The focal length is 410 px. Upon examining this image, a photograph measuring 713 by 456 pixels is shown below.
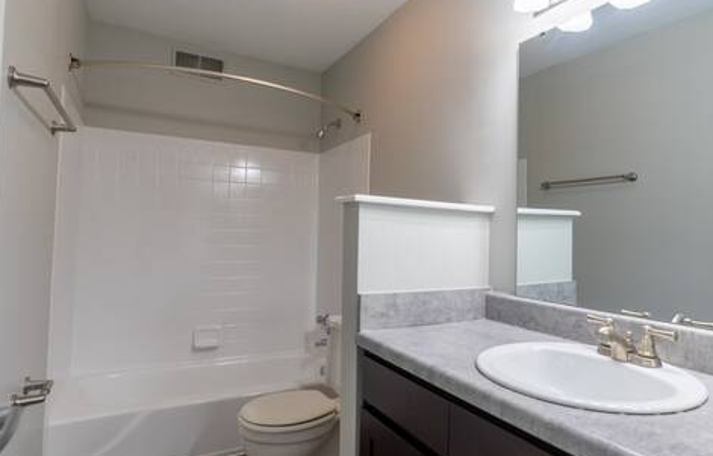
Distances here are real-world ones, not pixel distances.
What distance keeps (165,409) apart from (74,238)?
1158mm

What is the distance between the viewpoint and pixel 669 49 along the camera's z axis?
109 cm

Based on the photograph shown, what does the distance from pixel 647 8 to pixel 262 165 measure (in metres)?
2.47

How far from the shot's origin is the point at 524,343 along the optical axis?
1.13 meters

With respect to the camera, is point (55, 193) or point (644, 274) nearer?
point (644, 274)

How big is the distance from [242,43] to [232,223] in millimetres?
1198

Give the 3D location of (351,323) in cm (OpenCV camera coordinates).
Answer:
(-1, 32, 137)

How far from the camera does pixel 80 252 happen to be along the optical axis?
257 cm

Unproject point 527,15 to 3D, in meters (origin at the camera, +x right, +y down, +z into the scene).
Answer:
(0.64, -0.78, 1.49)

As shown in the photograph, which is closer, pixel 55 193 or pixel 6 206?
pixel 6 206

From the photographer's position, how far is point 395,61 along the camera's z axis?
228cm

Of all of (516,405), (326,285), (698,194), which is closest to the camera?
(516,405)

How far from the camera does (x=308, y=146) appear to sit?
10.7ft

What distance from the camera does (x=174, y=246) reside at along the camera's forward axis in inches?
110

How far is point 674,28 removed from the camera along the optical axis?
1.08m

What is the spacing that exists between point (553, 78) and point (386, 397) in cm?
122

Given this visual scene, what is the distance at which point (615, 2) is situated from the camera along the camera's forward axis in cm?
123

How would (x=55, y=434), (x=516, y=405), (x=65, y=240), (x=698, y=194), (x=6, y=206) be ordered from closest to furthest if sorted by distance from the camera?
1. (x=516, y=405)
2. (x=698, y=194)
3. (x=6, y=206)
4. (x=55, y=434)
5. (x=65, y=240)

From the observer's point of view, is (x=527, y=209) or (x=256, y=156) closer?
(x=527, y=209)

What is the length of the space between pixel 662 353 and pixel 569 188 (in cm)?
60

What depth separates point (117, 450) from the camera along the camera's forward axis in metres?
2.08

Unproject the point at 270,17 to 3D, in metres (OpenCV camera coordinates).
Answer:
(-0.49, -1.22, 2.48)

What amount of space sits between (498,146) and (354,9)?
1285 millimetres
